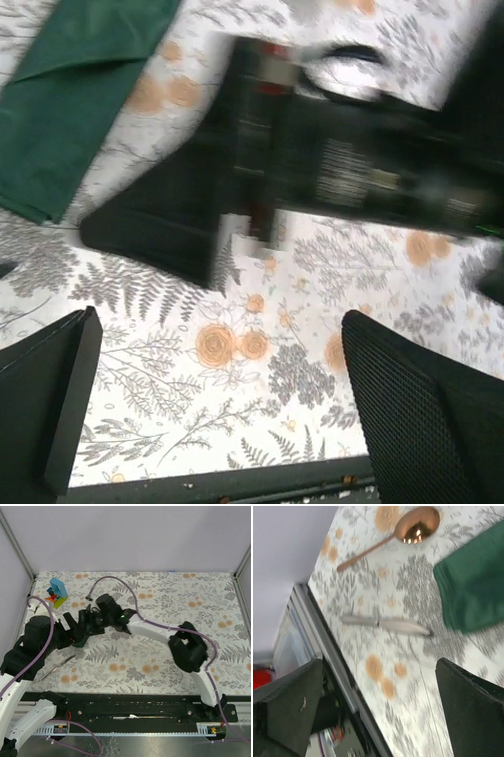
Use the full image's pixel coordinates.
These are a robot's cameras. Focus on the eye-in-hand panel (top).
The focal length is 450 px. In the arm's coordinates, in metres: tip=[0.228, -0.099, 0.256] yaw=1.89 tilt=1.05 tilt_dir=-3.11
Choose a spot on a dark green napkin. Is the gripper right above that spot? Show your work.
Dark green napkin: pixel (61, 105)
Spot straight below the gripper: (85, 308)
Offset right in the picture ≈ -0.029 m
Offset up in the picture ≈ 0.159 m
Picture right, in the arm's axes = (cos(yaw), sin(yaw)) = (cos(1.89), sin(1.89)) = (-0.314, 0.949)
Picture up, in the arm's axes = (-sin(yaw), cos(yaw)) = (-0.949, -0.314)
Move = offset right × picture right + offset up × picture up = -0.029 × (-0.314, 0.949) + 0.159 × (-0.949, -0.314) = (-0.142, -0.077) m
Goal = tip + move = (0.228, -0.099) + (-0.142, -0.077) = (0.086, -0.176) m
Length of the move = √((-0.142)² + (-0.077)²) = 0.162 m
Lined up (within 0.02 m)? 0.162 ≥ 0.02, so no
